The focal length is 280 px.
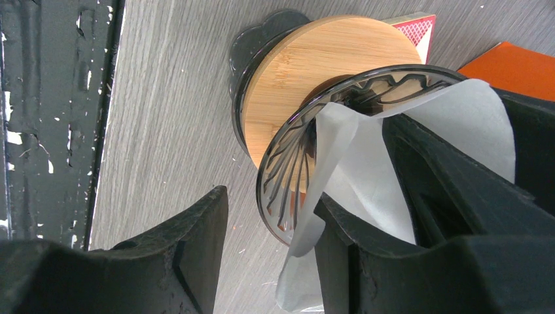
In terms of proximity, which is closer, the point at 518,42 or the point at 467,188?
the point at 467,188

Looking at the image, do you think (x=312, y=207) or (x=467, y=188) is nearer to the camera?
(x=467, y=188)

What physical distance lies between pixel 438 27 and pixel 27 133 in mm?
368

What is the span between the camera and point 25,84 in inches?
7.99

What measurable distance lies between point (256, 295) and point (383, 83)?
41.0 cm

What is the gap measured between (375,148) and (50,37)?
223 millimetres

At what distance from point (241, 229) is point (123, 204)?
137mm

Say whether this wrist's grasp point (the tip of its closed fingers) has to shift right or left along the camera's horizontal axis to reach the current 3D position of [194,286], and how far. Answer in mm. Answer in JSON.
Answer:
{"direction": "left", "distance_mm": 22}

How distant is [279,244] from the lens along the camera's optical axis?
390 mm

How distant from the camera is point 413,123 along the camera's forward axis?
0.113 meters

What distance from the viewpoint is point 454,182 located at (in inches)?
3.44

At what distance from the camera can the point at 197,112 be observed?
0.251m

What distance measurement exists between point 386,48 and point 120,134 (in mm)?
218

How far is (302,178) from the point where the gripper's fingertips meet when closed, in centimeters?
2.7

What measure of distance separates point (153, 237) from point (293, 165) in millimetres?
94

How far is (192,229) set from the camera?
8.9cm

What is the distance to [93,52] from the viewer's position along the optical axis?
203 millimetres

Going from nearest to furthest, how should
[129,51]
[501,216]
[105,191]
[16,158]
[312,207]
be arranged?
[501,216]
[312,207]
[129,51]
[16,158]
[105,191]

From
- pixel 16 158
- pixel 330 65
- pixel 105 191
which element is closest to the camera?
pixel 330 65

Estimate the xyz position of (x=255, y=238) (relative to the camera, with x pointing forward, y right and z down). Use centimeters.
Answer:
(36.9, -2.4, 10.2)

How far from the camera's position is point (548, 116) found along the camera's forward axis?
0.105m

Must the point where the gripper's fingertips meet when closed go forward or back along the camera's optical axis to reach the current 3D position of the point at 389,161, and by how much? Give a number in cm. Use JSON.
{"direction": "back", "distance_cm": 2.0}

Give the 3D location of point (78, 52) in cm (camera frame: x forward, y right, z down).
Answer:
(20.1, -14.0, -7.8)

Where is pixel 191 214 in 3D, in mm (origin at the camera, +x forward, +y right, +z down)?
(104, -30, 20)

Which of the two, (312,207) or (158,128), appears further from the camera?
(158,128)

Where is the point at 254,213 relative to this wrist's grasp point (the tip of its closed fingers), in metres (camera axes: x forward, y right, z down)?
(0.192, -0.021, 0.046)

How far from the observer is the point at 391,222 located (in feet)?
0.433
